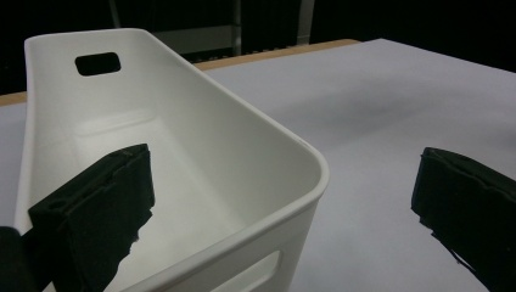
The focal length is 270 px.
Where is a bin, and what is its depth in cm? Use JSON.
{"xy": [183, 158], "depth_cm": 24.7}
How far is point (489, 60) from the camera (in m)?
0.800
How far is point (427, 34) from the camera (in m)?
0.954
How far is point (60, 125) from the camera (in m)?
0.221
